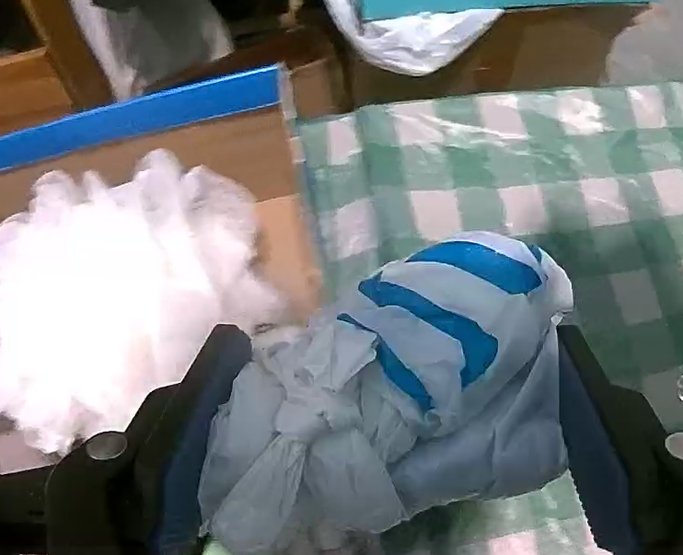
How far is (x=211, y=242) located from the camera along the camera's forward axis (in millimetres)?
260

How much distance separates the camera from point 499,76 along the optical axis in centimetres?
60.9

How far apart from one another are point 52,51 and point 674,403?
2.714 ft

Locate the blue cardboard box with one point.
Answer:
[118,129]

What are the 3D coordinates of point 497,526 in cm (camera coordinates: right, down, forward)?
(7.5, 12.9, 26.1)

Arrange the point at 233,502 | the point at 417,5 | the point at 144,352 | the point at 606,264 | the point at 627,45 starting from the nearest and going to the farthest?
1. the point at 233,502
2. the point at 144,352
3. the point at 606,264
4. the point at 417,5
5. the point at 627,45

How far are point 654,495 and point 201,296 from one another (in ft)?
0.650

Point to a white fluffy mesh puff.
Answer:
(100, 294)

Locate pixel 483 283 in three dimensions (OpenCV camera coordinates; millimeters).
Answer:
(26, 1, 100)

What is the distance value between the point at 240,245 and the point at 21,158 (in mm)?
147

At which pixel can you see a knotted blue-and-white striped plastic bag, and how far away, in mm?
[395,386], 96 mm

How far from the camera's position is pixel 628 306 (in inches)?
12.53

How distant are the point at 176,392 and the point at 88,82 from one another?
0.833 meters

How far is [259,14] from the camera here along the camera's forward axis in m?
0.813

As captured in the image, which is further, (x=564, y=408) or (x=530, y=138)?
(x=530, y=138)

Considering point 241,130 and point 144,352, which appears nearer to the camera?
point 144,352

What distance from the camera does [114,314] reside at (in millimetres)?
217

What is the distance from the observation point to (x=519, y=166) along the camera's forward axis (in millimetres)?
355

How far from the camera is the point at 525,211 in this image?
344 millimetres

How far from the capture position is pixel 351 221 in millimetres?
342
